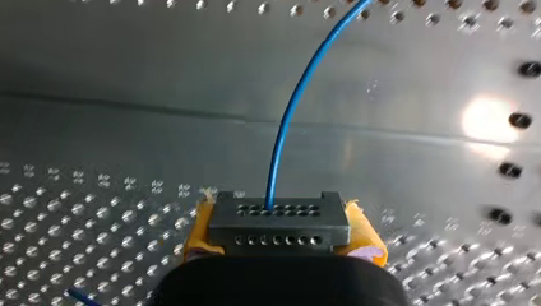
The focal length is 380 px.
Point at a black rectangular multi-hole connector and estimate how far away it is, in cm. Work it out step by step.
Location: (301, 228)
Endpoints: (209, 223), (347, 223)
Apparent size = 347 - 209 = 138 px
Physical size ~ 4.0 cm
Distance = focal length * physical size / apparent size = 380 * 4.0 / 138 = 11.0 cm
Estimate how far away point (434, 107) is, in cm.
23.4
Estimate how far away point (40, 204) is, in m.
0.29
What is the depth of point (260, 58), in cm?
24.4
